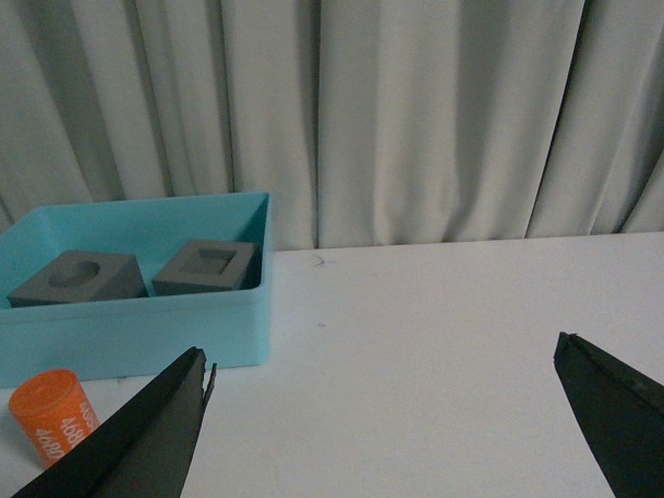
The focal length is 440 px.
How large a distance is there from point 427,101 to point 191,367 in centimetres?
52.9

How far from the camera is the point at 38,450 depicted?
12.88 inches

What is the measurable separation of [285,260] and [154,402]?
0.55m

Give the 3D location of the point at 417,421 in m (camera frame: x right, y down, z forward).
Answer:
(0.078, 0.157, 0.394)

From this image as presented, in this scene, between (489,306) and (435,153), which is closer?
(489,306)

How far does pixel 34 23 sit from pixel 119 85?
0.359 feet

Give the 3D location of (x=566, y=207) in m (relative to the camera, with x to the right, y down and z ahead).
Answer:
(0.349, -0.062, 0.645)

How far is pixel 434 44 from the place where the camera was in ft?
1.69

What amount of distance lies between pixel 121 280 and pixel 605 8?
0.61 m

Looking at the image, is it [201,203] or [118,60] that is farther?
[201,203]

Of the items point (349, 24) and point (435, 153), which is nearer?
point (349, 24)

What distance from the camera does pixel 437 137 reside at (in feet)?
1.90

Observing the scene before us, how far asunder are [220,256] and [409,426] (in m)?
0.27

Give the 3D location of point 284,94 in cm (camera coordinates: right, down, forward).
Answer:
(-5.9, -19.1, 53.5)

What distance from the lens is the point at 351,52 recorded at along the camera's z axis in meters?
0.50

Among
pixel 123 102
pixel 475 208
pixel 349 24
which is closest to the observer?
pixel 349 24

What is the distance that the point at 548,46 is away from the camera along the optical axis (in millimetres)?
506

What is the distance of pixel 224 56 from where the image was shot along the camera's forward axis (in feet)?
1.66

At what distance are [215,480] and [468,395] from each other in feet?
0.79

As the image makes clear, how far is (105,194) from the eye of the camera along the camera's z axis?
60.0 centimetres

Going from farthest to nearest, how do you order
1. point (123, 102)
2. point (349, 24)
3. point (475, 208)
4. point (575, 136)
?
point (475, 208)
point (575, 136)
point (123, 102)
point (349, 24)

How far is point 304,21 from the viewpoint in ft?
1.64

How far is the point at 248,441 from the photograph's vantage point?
1.238 feet
